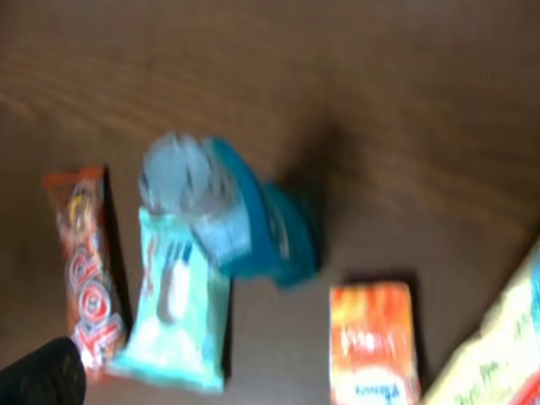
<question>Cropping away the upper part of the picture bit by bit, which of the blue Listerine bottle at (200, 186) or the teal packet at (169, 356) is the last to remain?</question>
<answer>the teal packet</answer>
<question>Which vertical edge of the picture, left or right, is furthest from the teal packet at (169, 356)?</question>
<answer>right</answer>
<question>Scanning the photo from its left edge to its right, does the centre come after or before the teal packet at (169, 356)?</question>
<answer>after</answer>
